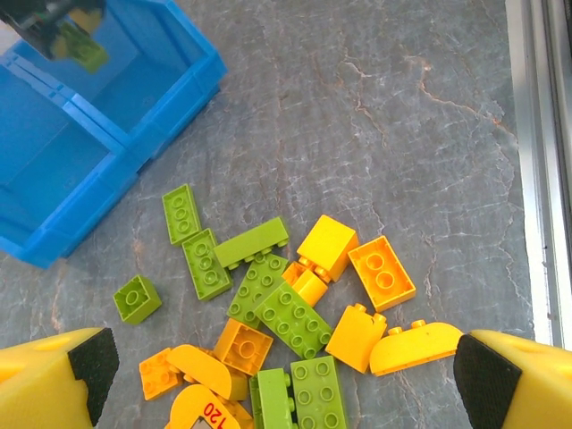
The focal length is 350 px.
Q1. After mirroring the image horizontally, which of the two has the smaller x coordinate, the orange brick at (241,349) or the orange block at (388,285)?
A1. the orange block

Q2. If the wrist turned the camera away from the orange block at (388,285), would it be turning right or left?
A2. left

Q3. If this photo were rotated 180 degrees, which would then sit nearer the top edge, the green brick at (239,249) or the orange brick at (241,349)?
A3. the orange brick

